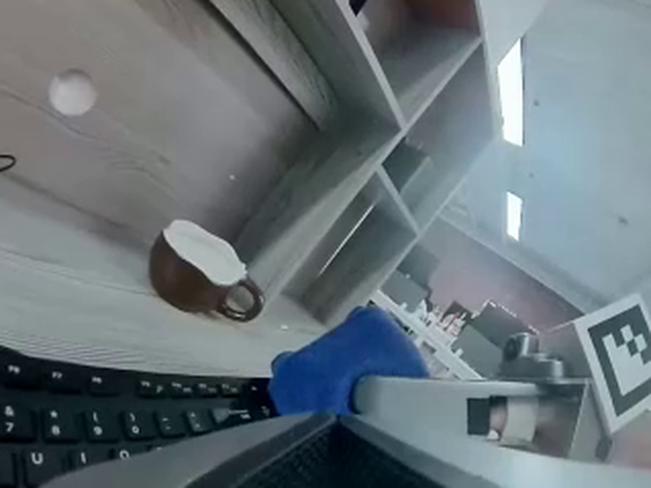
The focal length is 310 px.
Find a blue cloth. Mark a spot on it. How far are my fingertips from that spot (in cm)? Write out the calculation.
Where the fingertips would meet: pixel (354, 406), depth ≈ 11.0 cm
Blue cloth: pixel (315, 380), depth ≈ 17.5 cm
Forward = object depth - fingertip depth = 17.5 - 11.0 = 6.5 cm
Right of the fingertips ≈ -1.9 cm
Down from the fingertips ≈ 1.5 cm
Distance = sqrt(forward^2 + right^2 + down^2) = sqrt(6.5^2 + (-1.9)^2 + 1.5^2) = 6.9 cm
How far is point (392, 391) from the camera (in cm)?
15.7
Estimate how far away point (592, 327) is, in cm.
13.5
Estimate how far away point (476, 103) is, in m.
0.534
